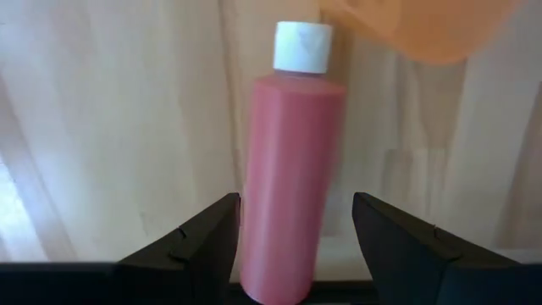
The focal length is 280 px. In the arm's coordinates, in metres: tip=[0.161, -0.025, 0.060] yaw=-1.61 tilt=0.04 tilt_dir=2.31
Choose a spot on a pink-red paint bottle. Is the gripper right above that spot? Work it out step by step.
Pink-red paint bottle: at (292, 152)
Spot straight below the gripper: (294, 169)
Error right in the picture ≈ -0.001 m
Error up in the picture ≈ 0.009 m
Picture right, in the arm's axes = (cos(yaw), sin(yaw)) = (cos(-1.61), sin(-1.61)) = (-0.039, -0.999)
Picture up, in the arm's axes = (-sin(yaw), cos(yaw)) = (0.999, -0.039)
Move = error right · picture right + error up · picture up = -0.001 · (-0.039, -0.999) + 0.009 · (0.999, -0.039) = (0.009, 0.001) m
Target = tip + move = (0.161, -0.025) + (0.009, 0.001) = (0.170, -0.024) m
Length of the move = √(0.009² + 0.001²) = 0.009 m
Lined up (within 0.02 m)? 0.009 < 0.02, so yes
